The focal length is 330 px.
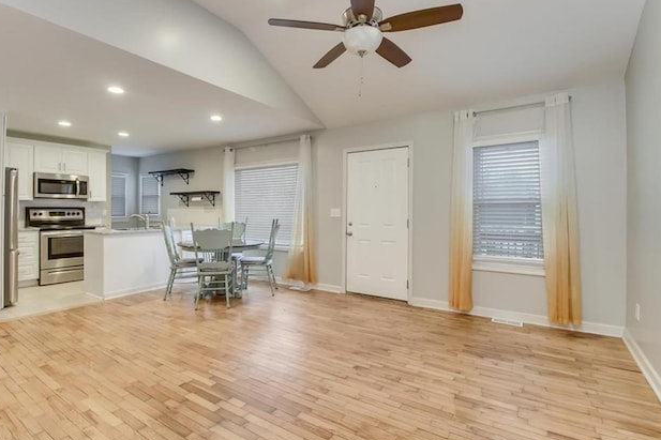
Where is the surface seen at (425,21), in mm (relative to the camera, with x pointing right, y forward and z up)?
(630, 2200, 1310)

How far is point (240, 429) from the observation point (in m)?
1.78

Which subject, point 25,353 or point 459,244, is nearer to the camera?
point 25,353

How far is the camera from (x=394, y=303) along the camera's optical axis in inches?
170

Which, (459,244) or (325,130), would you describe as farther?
(325,130)

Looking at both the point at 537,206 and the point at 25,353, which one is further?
the point at 537,206

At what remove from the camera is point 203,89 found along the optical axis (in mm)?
3307

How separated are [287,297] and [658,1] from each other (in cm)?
438

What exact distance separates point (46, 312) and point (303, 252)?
3.16 metres

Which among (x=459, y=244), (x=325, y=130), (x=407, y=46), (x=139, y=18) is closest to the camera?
(x=139, y=18)

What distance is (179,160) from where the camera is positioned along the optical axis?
6.80m

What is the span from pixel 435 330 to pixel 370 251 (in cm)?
154

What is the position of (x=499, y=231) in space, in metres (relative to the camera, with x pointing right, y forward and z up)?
(1.90, 3.75, -0.13)

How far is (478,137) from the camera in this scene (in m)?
3.80

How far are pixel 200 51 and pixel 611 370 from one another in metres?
4.28

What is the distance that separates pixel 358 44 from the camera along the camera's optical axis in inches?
86.6

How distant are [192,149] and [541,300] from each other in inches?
245

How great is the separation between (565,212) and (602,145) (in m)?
0.72

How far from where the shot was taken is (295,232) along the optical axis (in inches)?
203

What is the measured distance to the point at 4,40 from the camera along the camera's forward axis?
2.35m

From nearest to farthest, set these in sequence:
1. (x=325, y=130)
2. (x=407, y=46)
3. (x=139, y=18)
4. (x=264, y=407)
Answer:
(x=264, y=407), (x=139, y=18), (x=407, y=46), (x=325, y=130)

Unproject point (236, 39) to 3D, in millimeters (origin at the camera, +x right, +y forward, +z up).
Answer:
(-967, 3399, 1858)

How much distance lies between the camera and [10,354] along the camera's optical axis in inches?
105
